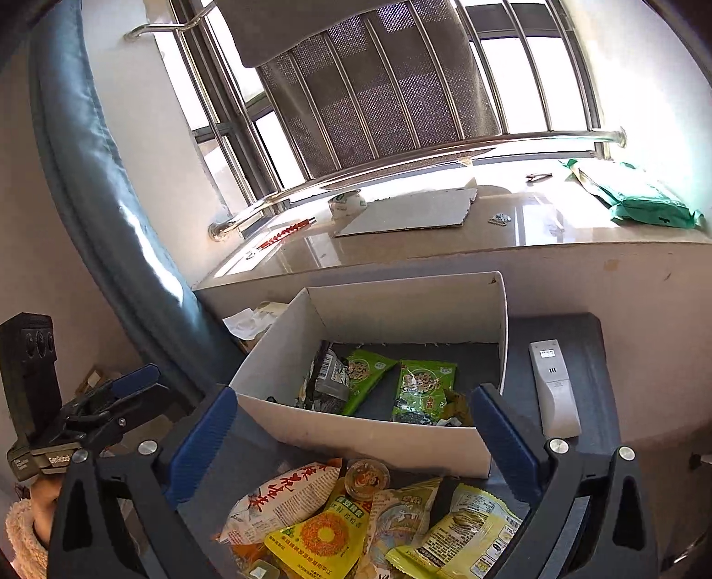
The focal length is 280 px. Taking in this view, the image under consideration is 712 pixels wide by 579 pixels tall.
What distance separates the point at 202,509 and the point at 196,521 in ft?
0.077

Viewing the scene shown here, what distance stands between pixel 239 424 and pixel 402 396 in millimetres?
270

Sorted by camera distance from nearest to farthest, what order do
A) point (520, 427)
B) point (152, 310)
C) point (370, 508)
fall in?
1. point (520, 427)
2. point (370, 508)
3. point (152, 310)

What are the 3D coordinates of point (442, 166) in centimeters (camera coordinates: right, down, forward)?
(26.9, -38.7, 79.4)

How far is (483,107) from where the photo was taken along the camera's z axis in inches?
22.75

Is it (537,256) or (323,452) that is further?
(537,256)

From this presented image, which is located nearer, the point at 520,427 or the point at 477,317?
the point at 520,427

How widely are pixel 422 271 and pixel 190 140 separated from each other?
0.844m

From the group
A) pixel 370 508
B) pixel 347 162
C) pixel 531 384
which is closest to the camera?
pixel 370 508

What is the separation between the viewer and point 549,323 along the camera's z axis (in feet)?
1.158

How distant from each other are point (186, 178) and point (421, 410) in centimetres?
87.3

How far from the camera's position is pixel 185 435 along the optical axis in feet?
0.221

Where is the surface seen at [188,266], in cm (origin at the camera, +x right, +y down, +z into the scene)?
(-48.1, -7.4, 71.1)

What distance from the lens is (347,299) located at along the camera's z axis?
1.361ft

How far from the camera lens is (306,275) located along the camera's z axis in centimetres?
50.2

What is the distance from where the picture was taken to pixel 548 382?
25.9cm

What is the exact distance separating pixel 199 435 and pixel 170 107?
1009mm

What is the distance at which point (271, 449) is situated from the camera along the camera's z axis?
1.110 ft

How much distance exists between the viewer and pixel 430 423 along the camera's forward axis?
0.287m

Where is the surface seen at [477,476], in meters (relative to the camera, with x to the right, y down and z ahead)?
(0.126, 0.189, 0.222)

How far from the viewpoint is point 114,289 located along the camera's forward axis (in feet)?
1.716

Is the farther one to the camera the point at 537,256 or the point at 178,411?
the point at 178,411

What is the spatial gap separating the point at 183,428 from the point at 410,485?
26.4 cm
